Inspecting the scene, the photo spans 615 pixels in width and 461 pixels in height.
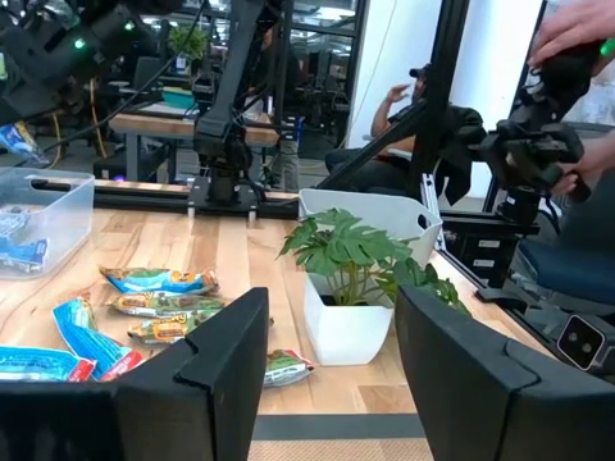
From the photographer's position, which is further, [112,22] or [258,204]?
[258,204]

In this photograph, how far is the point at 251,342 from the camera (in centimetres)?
8.3

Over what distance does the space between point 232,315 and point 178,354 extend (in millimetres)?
18

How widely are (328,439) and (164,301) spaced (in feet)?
0.743

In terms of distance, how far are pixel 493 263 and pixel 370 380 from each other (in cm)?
60.5

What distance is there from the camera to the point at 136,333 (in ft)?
1.228

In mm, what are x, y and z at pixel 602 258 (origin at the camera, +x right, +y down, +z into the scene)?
(1397, 131, 1980)

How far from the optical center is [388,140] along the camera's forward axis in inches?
30.16

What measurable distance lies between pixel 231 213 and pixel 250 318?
2.243 ft

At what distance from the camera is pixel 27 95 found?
451 millimetres

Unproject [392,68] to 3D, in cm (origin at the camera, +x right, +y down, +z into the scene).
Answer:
(87.3, -167.1, 430.3)

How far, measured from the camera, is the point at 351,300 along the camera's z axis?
377 mm

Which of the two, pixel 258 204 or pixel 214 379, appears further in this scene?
pixel 258 204

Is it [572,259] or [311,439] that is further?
[572,259]

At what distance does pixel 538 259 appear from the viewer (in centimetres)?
182.3

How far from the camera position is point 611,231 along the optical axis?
1.994 metres

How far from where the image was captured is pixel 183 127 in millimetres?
2018

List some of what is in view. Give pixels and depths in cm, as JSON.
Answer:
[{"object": "bar", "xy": [10, 133], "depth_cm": 46.1}, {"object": "white pot", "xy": [359, 313], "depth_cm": 36.4}]
